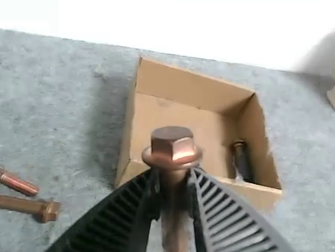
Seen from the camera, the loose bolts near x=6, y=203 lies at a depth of 27.7 centimeters.
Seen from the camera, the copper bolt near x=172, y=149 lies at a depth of 10.8 centimeters.
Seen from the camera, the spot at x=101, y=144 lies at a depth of 35.9 centimeters.
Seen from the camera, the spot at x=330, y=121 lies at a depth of 55.2 centimeters.
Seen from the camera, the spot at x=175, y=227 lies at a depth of 12.1 centimeters.
